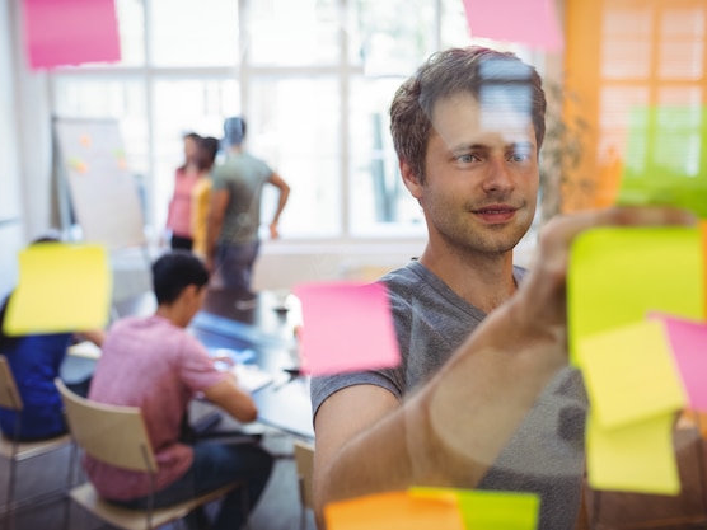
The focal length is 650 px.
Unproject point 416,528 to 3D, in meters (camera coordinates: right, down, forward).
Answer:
(0.04, 0.16, 0.40)

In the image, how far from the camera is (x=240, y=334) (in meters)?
2.08

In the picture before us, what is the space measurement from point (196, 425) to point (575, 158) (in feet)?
6.78

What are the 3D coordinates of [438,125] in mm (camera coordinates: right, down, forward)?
(56, -93, 431)

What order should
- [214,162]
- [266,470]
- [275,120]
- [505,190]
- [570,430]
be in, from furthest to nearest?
[266,470]
[275,120]
[214,162]
[570,430]
[505,190]

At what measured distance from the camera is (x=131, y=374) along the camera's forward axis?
1.55 meters

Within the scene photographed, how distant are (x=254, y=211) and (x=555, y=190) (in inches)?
16.6

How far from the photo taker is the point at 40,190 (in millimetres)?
1061

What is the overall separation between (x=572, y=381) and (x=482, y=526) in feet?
0.41

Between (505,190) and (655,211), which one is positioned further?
(505,190)

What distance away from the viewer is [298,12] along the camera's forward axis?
62cm

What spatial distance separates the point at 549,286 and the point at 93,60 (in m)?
0.40

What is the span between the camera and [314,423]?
0.55m

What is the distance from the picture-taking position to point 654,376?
1.08 ft

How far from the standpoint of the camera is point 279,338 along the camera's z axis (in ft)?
6.73

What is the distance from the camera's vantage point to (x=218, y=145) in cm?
116

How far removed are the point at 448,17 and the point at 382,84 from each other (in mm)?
75

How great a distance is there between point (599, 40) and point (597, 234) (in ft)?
1.25

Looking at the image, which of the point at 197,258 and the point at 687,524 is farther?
the point at 197,258

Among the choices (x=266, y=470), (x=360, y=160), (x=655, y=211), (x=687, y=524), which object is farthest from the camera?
(x=266, y=470)

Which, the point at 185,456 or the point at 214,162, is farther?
the point at 185,456

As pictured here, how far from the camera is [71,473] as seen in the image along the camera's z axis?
2352 millimetres

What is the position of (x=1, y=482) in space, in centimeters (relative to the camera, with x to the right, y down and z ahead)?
(-133, 82, 247)
